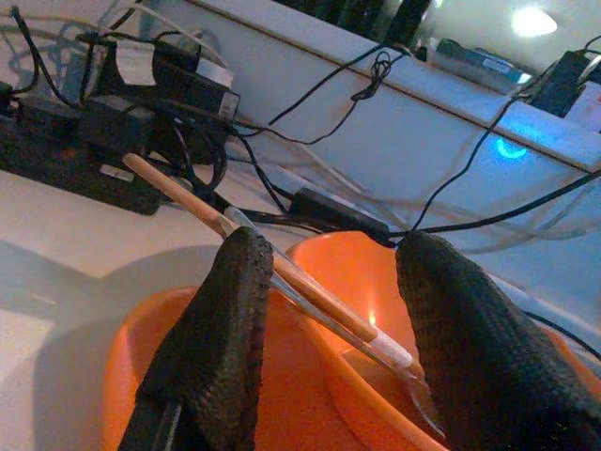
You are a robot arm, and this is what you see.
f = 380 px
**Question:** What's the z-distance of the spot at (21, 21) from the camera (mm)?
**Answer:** 403 millimetres

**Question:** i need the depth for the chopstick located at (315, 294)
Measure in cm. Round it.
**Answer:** 15 centimetres

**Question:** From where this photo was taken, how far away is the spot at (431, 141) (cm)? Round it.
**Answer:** 47 centimetres

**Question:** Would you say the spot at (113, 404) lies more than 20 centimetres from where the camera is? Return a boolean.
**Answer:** False

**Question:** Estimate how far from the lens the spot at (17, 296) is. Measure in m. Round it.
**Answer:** 0.18 metres

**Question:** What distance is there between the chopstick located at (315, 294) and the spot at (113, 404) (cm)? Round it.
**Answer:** 8 centimetres

